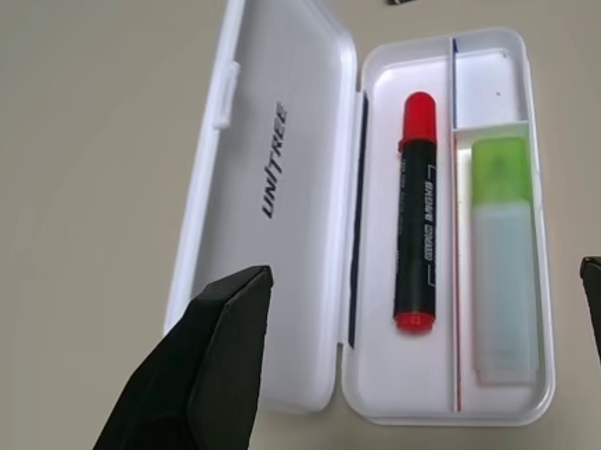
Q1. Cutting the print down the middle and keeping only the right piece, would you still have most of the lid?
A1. yes

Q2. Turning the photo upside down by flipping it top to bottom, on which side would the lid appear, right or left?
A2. right

